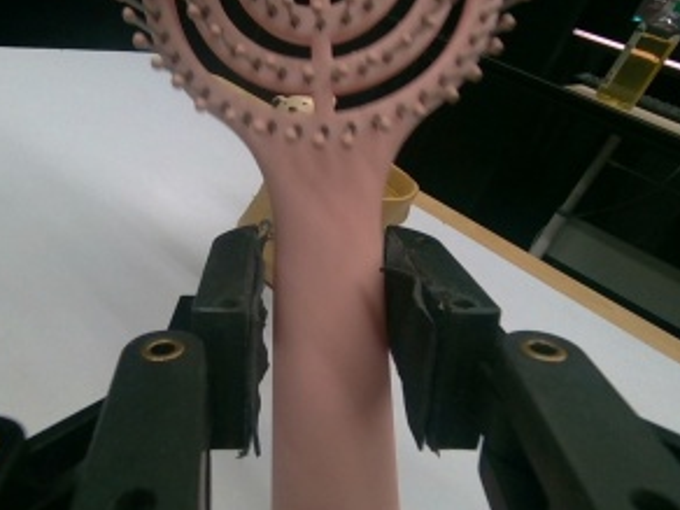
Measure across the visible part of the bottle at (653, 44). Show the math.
Actual size: about 7.8 cm
Opposite edges: (636, 33), (669, 55)
Apparent size = sqrt((669 - 636)^2 + (55 - 33)^2) = 40 px
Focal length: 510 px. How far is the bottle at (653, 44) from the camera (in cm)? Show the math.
Distance = focal length * actual size / apparent size = 510 * 7.8 / 40 = 99.5 cm
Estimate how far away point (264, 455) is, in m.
0.194
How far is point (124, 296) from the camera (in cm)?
24.4
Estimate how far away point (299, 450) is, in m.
0.084
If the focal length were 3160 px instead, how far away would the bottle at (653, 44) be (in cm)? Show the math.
Distance = focal length * actual size / apparent size = 3160 * 7.8 / 40 = 616.2 cm
